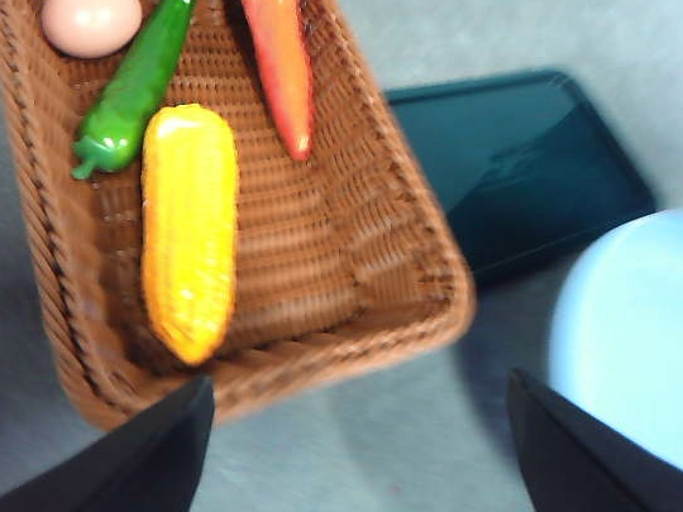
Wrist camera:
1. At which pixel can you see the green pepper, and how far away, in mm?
column 142, row 70, 330 mm
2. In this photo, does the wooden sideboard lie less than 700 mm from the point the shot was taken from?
This photo doesn't show any wooden sideboard.
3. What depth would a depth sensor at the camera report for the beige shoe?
This photo doesn't show any beige shoe.
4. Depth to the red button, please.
The camera can't see the red button from here.
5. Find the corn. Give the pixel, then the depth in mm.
column 190, row 231, 278 mm
